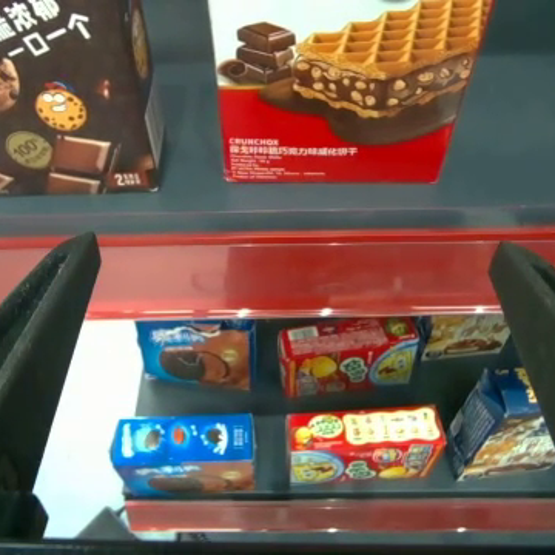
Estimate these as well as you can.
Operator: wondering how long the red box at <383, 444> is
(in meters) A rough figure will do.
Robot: 0.14 meters.
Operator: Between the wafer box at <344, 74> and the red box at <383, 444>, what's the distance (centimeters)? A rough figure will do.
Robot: 36 centimeters.
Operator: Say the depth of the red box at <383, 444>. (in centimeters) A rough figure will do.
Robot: 45 centimeters.
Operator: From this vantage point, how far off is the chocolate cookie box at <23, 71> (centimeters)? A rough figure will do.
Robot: 17 centimeters.
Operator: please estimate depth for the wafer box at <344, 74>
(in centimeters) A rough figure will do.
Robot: 18 centimeters.
